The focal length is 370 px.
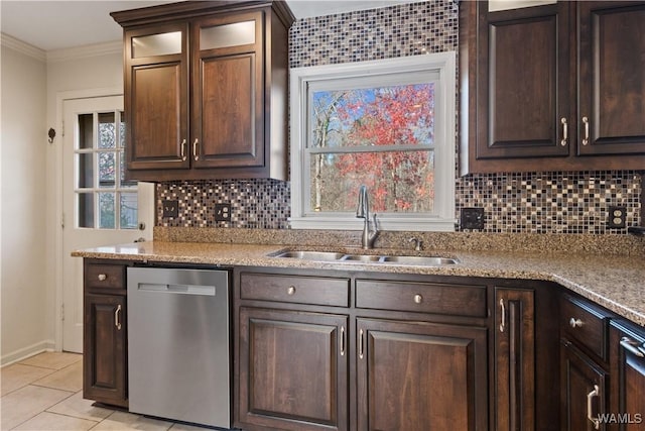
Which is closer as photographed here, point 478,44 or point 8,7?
point 478,44

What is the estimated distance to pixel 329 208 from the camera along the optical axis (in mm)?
2455

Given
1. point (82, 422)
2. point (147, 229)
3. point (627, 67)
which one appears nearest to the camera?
point (627, 67)

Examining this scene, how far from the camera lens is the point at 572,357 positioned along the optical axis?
133cm

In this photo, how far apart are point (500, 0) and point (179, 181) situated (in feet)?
7.24

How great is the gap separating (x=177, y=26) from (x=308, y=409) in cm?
227

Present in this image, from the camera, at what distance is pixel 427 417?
62.4 inches

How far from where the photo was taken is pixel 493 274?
1.49 meters

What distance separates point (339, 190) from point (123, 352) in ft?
5.10

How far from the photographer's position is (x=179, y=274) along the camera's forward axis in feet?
6.12

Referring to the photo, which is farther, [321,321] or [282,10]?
[282,10]

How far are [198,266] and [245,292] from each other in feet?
0.94

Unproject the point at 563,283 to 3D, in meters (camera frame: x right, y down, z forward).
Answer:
(0.87, 0.24, 1.33)

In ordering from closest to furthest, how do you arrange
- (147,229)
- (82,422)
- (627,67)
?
1. (627,67)
2. (82,422)
3. (147,229)

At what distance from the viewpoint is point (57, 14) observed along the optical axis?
2.44m

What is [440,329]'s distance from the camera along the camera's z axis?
1567 mm

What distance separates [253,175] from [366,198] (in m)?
0.68

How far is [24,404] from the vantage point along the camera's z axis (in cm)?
220

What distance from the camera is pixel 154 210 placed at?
2705 mm

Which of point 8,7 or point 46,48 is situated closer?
point 8,7

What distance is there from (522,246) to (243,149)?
1679 mm

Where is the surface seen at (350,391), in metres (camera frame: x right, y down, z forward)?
(0.13, 0.80, 1.68)

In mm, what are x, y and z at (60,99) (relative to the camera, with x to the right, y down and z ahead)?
(-2135, -946, 3014)
